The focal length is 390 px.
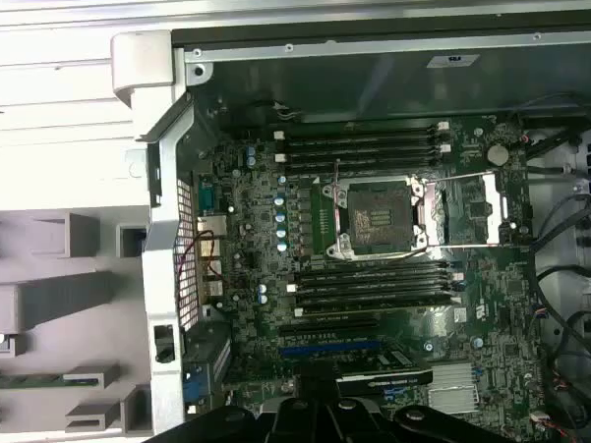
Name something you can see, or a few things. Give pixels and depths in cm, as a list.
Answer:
- motherboard socket [376,218]: 35.8 cm

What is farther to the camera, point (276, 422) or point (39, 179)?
point (39, 179)

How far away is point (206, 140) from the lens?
11.26 inches

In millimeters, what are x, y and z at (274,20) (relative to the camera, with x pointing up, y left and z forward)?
(200, 20, 388)

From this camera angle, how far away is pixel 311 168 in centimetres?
36.0

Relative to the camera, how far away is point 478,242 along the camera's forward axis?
362 millimetres

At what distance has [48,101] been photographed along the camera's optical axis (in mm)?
376

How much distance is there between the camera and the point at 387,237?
1.171ft

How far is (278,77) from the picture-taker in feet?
0.82

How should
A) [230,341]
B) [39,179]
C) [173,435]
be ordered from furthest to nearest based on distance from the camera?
[39,179] > [230,341] > [173,435]

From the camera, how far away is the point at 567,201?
14.92 inches

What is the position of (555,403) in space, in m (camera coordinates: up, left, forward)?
(-0.167, -0.238, 0.351)

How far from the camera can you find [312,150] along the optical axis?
1.181 ft

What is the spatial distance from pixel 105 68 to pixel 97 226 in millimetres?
156

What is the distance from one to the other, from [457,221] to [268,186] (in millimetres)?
179

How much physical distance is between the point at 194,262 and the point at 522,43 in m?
0.27

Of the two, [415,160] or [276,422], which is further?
[415,160]

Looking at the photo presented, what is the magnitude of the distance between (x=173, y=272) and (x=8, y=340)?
255 millimetres
